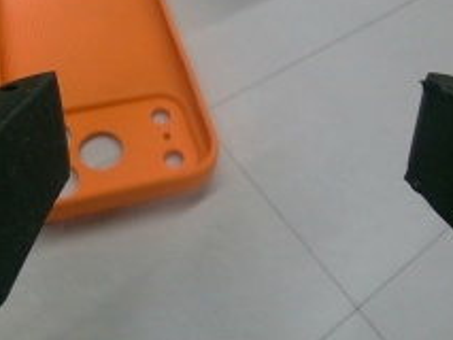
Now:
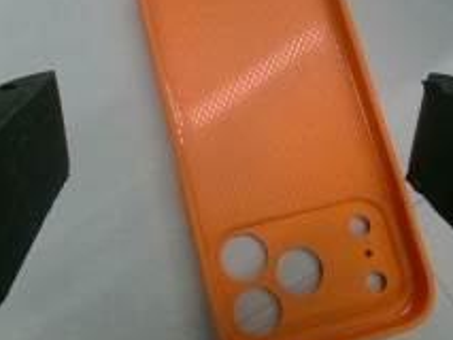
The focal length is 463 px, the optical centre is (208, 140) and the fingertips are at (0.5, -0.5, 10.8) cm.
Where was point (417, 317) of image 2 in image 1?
[203, 174]
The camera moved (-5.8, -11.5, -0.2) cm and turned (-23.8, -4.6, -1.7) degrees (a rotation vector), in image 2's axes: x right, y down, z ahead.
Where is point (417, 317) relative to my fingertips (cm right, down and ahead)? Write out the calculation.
Match in image 1: (203, 174)
Lens distortion: small
Corrected for the turn = (203, 174) rotated by (23.8, 4.6, 1.7) degrees = (244, -25)
Shift in y = -25 - 317 = -342 px
Pixels from centre = -25 - 140 = -165 px
Depth = (focal length · move down - pixels from centre · move ahead) / shift = (463 · (-11.5) - (-165) · (-0.2)) / (-342) = (-5324.5 - 33) / (-342) = -5357.5 / (-342) = 15.7 cm
Right of the camera = (x - centre x) · depth / focal length = (417 - 208) · 15.7 / 463 = 7.1 cm
Down from the camera = (y - centre y) · depth / focal length = (317 - 140) · 15.7 / 463 = 6.0 cm
Offset = (right, down, depth) - fingertips = (7.1, 6.0, 15.7) - (0.5, -0.5, 10.8) = (6.6, 6.5, 4.9) cm
Between the fingers? no
